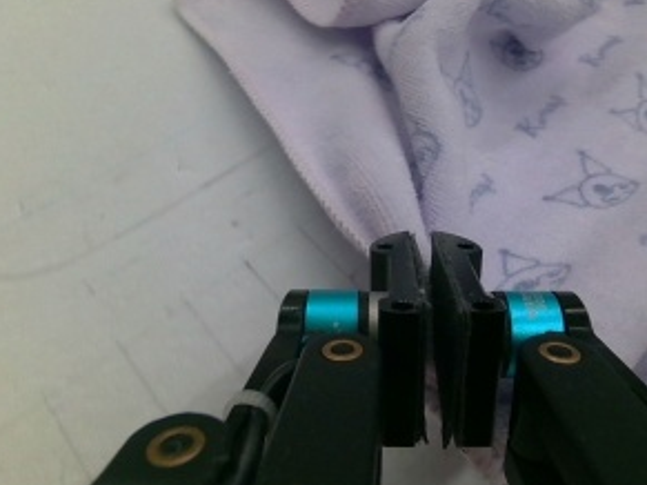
Nearer to camera: the spot at pixel (274, 159), or the spot at pixel (347, 294)? -> the spot at pixel (347, 294)
Let me know whether the spot at pixel (448, 216) is farther from the camera than 9 centimetres. Return a boolean. -> true
24 centimetres — is the spot at pixel (216, 305) closer than that to the camera? Return a boolean. -> true
Tell me how far into the scene the spot at pixel (436, 259) sits, measured from the camera. -> about 9.5 centimetres
What's the depth of the spot at pixel (212, 412) in this frame? -> about 12.2 centimetres
What distance separates the spot at pixel (323, 105) from the camera? -> about 16.6 centimetres
The spot at pixel (448, 216) to the spot at pixel (347, 294), how far? -> about 5.8 centimetres
